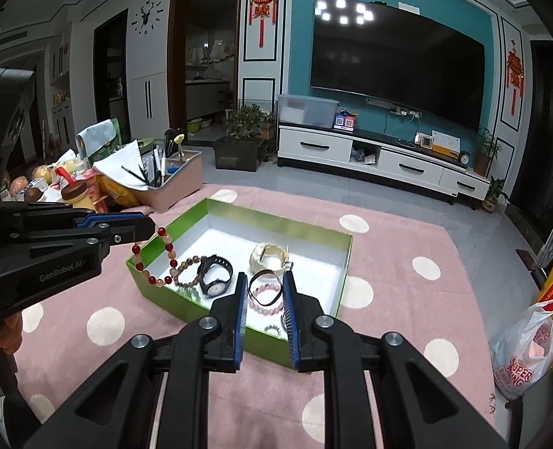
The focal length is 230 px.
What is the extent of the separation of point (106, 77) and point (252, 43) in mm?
2864

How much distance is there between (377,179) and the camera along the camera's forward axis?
1789 mm

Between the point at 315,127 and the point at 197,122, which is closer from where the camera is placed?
the point at 315,127

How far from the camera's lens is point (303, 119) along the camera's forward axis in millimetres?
1694

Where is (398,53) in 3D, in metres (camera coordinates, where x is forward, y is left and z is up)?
(1.307, -1.056, 1.431)

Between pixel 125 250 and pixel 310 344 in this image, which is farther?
pixel 125 250

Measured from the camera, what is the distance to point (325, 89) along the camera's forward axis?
1.742 m

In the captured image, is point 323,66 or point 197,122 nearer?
point 323,66

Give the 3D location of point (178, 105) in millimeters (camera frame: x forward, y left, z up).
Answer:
(2307, 1177, 1441)

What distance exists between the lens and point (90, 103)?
7.561ft

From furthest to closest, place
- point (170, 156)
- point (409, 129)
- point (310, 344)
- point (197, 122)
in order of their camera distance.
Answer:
point (197, 122), point (409, 129), point (170, 156), point (310, 344)

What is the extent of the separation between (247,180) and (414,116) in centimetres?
159.1

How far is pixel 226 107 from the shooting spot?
3566 millimetres

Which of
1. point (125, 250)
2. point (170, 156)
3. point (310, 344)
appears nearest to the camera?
point (310, 344)

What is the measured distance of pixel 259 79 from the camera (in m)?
1.814

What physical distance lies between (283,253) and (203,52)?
4377mm

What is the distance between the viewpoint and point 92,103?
92.42 inches

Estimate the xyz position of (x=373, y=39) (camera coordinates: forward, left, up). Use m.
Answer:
(1.306, -0.844, 1.548)

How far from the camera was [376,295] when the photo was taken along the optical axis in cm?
33.7

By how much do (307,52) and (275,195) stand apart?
177.7cm

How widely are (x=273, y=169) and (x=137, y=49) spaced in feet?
7.958

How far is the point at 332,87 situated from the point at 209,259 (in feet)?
6.224

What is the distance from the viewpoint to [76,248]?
0.077m
